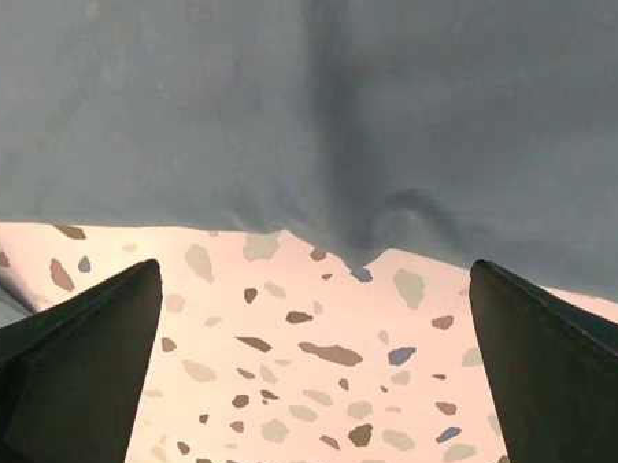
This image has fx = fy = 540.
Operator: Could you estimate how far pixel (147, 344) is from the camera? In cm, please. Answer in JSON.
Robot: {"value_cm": 14}
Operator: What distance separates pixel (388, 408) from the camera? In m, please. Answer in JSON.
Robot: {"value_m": 0.28}
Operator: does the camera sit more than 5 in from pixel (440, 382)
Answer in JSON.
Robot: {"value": true}
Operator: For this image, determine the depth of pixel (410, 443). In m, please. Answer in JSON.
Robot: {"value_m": 0.29}
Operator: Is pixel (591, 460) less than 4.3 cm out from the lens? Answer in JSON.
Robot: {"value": false}
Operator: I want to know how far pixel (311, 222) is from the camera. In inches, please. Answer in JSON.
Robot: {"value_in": 9}
